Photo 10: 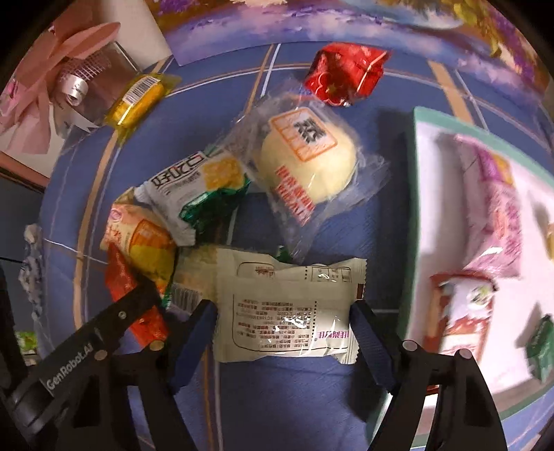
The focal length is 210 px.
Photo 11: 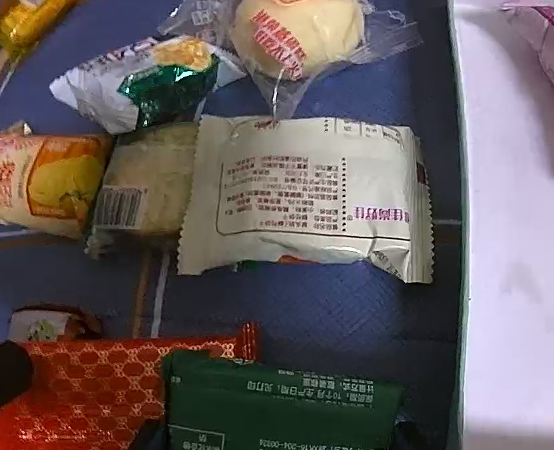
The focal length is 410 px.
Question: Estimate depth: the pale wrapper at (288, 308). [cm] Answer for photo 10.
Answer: 10.1 cm.

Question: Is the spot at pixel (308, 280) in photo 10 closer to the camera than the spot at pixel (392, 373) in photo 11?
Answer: Yep.

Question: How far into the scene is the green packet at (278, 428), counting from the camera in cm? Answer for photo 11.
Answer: 10.2 cm.

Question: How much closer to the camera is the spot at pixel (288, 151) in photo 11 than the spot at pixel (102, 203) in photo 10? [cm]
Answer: 5.0 cm.

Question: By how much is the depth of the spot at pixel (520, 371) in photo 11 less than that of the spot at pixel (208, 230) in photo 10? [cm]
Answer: 3.4 cm.

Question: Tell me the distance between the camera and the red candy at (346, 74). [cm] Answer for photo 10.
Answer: 10.3 cm.

